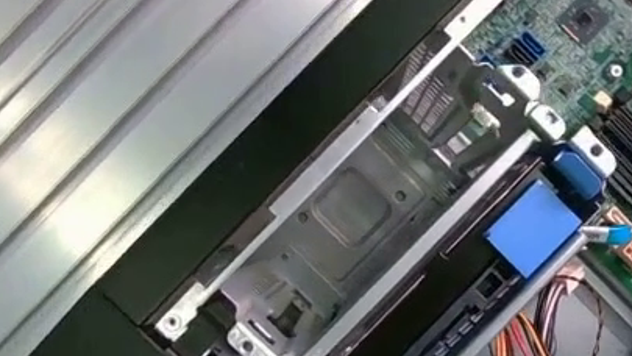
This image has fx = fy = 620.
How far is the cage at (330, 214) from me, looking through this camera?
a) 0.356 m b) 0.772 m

a)

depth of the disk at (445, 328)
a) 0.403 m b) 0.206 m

b)

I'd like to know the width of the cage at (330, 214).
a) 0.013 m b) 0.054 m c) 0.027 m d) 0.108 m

b)

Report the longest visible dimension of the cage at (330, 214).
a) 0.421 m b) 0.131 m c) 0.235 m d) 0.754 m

b)

